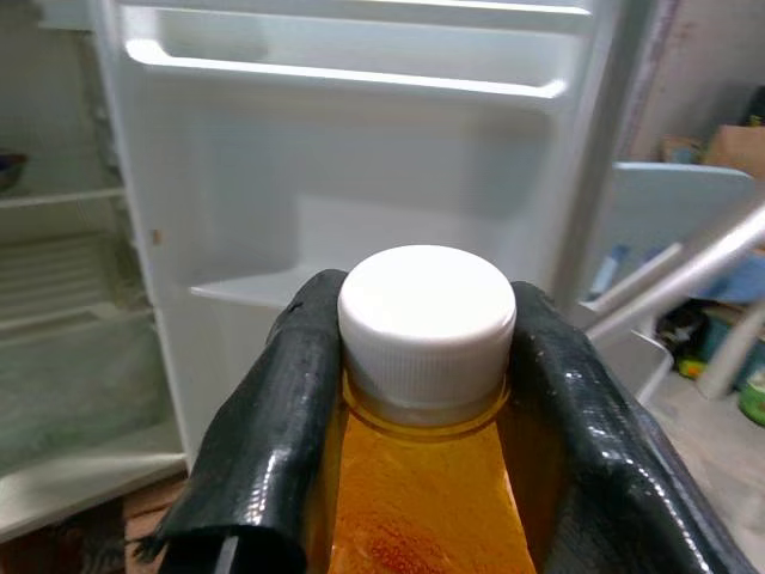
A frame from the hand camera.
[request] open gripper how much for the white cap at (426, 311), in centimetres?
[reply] 2.5 cm
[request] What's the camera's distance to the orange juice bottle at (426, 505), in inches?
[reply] 3.3 in
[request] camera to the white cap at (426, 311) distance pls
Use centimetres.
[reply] 7.1 cm
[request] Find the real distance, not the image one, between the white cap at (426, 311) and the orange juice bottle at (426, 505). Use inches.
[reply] 1.4 in
